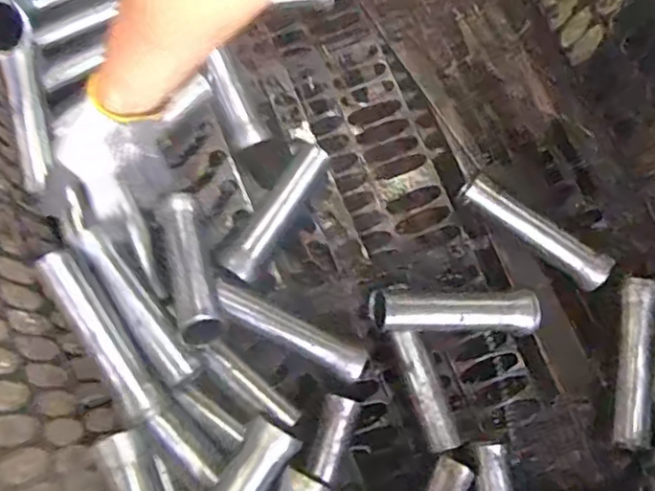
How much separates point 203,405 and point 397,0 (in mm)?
598

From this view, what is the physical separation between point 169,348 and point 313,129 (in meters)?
0.348

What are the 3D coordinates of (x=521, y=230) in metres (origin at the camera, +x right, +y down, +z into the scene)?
(0.231, -0.018, 0.744)

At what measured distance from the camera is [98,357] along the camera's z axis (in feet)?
1.968

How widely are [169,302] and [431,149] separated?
383 millimetres

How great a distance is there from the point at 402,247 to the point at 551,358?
0.224 metres

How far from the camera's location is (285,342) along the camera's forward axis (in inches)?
27.69

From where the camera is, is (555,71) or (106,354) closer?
(106,354)

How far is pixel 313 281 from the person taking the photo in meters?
0.755

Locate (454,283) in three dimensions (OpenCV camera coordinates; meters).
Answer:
(0.155, 0.047, 0.762)

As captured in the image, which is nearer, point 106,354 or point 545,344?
point 106,354

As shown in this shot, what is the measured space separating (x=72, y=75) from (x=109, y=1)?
118mm

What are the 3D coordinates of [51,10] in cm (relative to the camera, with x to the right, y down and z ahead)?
(-35.0, -29.8, 76.4)

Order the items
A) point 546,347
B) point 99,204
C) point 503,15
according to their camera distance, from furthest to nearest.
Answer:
point 503,15
point 546,347
point 99,204

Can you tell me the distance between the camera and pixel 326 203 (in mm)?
787

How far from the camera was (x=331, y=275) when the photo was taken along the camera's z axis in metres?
0.761

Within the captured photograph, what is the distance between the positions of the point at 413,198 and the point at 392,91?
148 millimetres

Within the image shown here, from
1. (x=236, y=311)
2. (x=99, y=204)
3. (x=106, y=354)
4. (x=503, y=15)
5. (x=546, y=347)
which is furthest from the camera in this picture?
(x=503, y=15)

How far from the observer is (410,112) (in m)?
0.810

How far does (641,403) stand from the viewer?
2.271 feet

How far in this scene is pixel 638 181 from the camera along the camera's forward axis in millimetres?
777

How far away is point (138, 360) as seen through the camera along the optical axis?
0.614m
